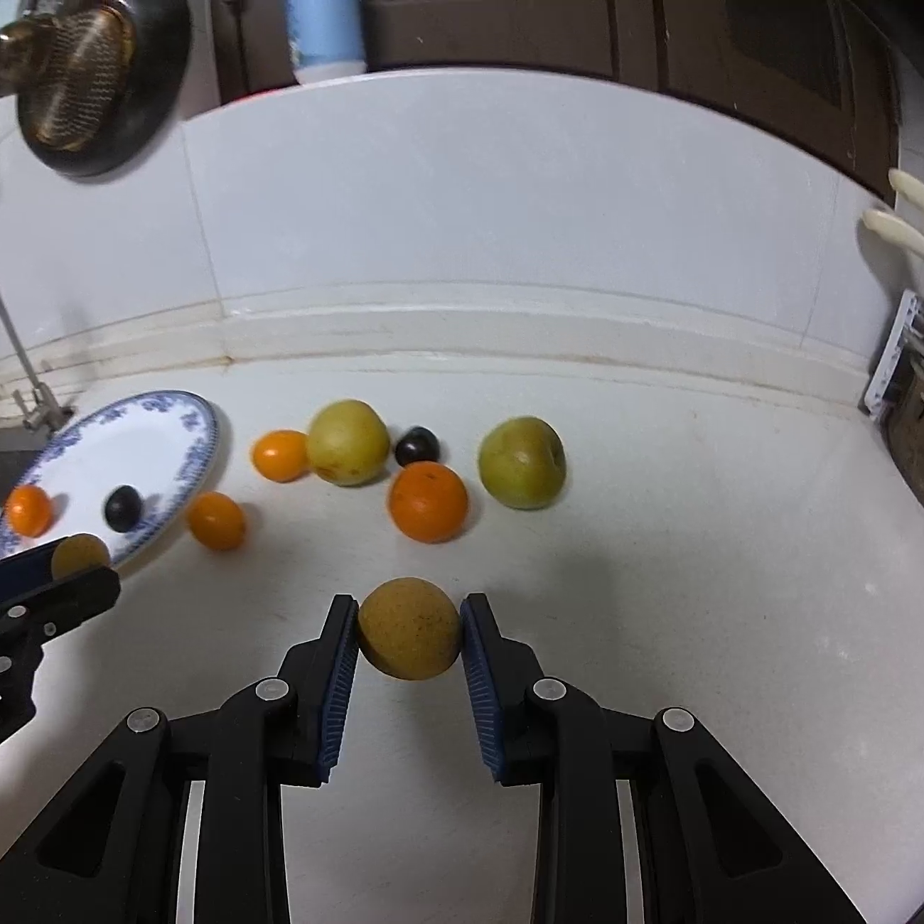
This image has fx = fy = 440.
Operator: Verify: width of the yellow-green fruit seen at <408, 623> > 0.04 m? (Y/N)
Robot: N.
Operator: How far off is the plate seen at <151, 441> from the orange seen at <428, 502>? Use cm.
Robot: About 24.2 cm.
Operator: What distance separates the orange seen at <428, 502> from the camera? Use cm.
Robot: About 20.8 cm.
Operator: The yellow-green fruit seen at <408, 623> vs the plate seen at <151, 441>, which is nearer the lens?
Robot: The yellow-green fruit.
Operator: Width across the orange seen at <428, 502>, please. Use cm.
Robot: About 3.9 cm.
